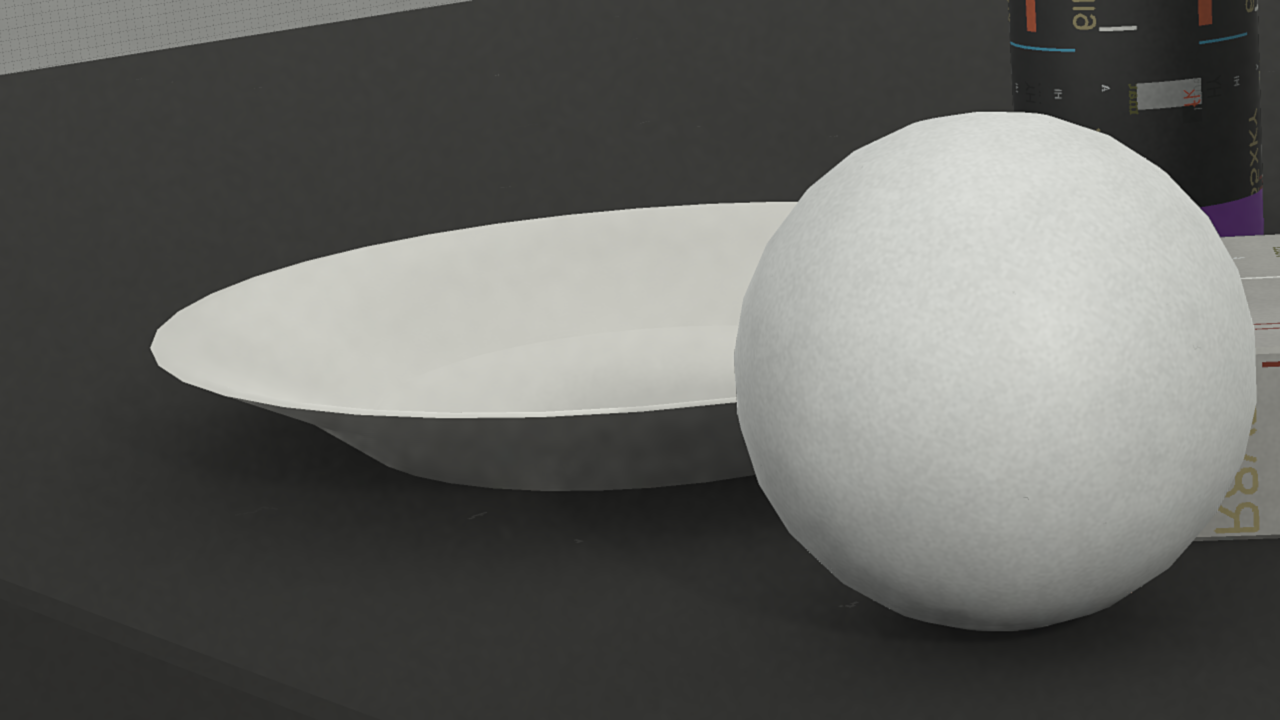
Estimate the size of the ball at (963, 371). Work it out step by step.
Actual size ~ 6.4 cm
Edges: (735, 378), (1255, 364)
Size in the image = sqrt((1255 - 735)**2 + (378 - 364)**2) = 520 px
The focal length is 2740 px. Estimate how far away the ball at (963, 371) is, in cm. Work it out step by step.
Distance from the camera = focal length * actual size / size in the image = 2740 * 6.4 / 520 = 33.7 cm
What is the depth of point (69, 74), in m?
1.086
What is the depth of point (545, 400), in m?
0.480
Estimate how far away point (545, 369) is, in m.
0.503
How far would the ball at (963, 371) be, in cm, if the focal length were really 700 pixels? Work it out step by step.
Distance from the camera = focal length * actual size / size in the image = 700 * 6.4 / 520 = 8.6 cm
